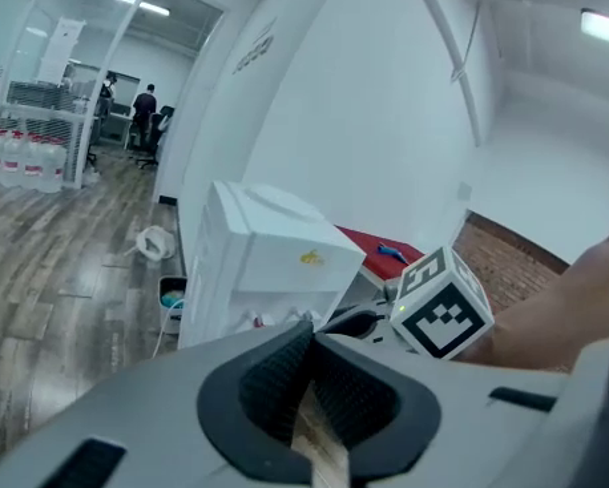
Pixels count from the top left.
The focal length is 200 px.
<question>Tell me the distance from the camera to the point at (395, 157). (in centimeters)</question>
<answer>It's about 100.5 cm away.</answer>
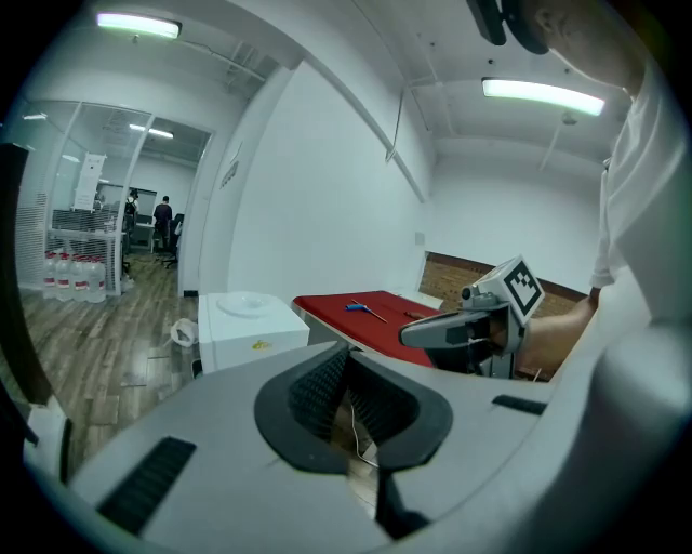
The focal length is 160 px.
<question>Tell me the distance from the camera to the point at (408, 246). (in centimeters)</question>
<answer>It's about 217.7 cm away.</answer>
